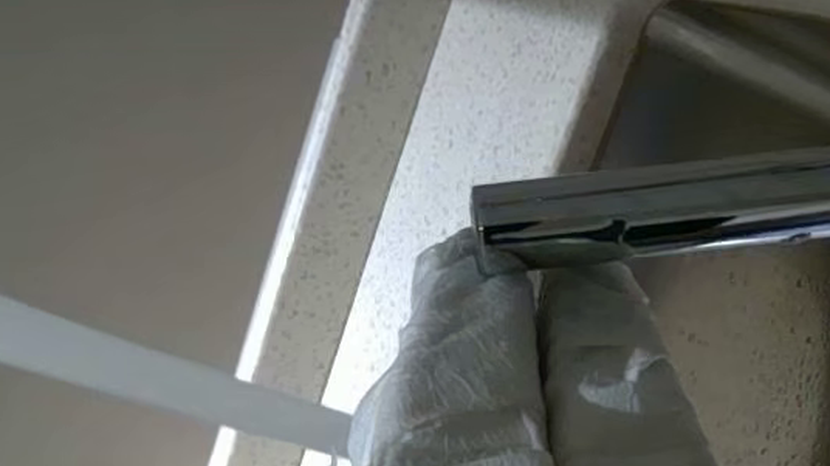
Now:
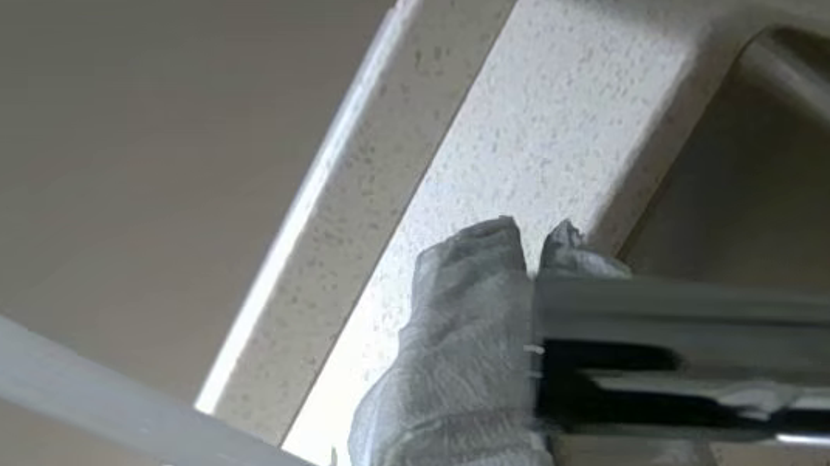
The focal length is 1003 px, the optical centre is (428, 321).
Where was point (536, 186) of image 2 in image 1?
[492, 171]
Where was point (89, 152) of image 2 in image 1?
[89, 212]
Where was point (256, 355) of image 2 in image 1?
[269, 369]
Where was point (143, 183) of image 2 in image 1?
[142, 231]
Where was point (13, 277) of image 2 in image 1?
hidden
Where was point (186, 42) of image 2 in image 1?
[160, 99]
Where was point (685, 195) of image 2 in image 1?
[619, 157]
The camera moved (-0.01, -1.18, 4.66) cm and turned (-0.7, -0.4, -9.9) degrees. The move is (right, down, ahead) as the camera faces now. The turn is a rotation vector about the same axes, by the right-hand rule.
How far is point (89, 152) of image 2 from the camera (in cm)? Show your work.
Match in image 1: (89, 212)
Lens distortion: small
Without the rotation = (89, 212) rotated by (0.7, 0.4, 9.9) degrees = (121, 144)
Shift in x = 121 - 89 = 32 px
Pixels from centre = 121 - 428 = -307 px
Depth = (focal length · move right - pixels from centre · move ahead) / shift = (1003 · (-0.01) - (-307) · 4.66) / 32 = (-10.03 - (-1430.62)) / 32 = 1420.59 / 32 = 44.4 cm
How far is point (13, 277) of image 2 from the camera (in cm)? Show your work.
Match in image 1: hidden, so can't triangulate
Depth ≈ 45.6 cm
